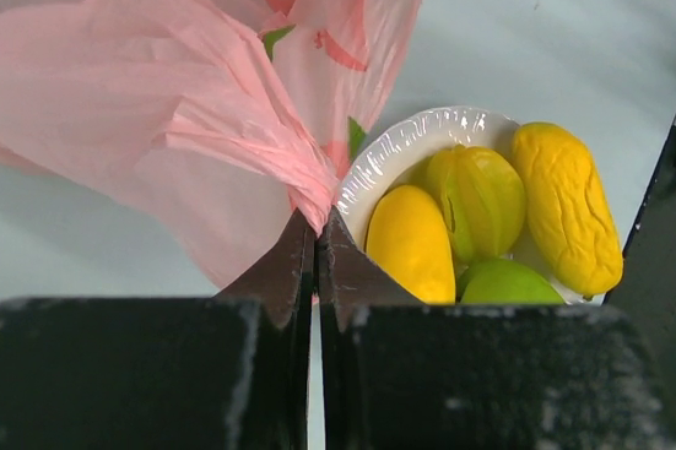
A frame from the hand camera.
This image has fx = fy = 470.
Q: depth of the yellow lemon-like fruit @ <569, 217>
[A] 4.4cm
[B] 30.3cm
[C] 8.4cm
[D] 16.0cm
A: [B] 30.3cm
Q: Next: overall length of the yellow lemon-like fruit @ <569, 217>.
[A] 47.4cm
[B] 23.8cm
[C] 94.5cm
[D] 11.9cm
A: [D] 11.9cm
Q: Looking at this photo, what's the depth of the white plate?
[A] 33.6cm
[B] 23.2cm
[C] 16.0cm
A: [A] 33.6cm
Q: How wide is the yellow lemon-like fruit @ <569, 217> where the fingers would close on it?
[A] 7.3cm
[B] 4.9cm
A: [B] 4.9cm
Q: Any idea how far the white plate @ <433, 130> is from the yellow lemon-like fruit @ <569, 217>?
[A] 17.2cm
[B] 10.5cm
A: [B] 10.5cm
